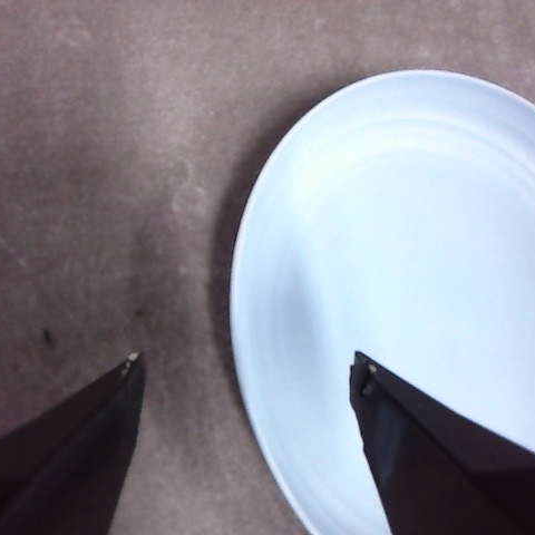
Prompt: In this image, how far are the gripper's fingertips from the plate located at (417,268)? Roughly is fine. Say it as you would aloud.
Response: Eleven centimetres

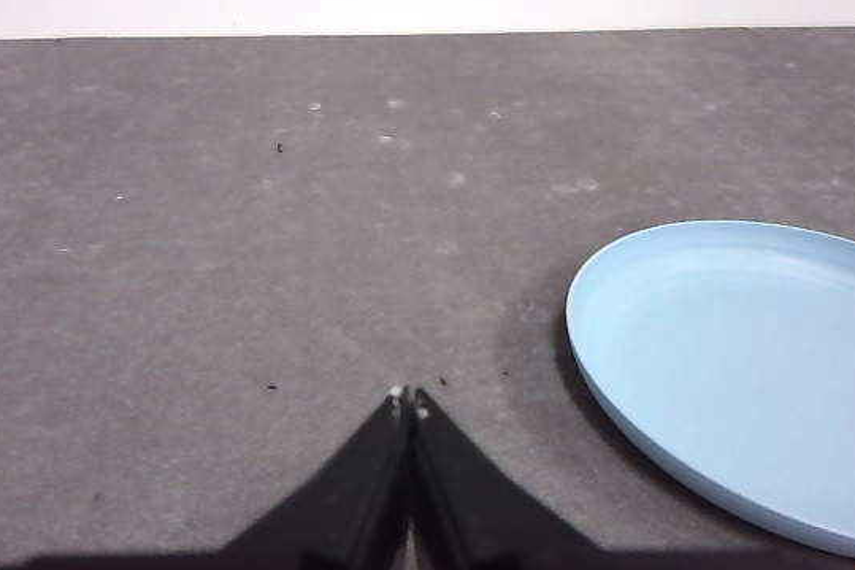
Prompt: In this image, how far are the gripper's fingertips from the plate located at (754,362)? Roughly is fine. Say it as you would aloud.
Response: Twenty-four centimetres

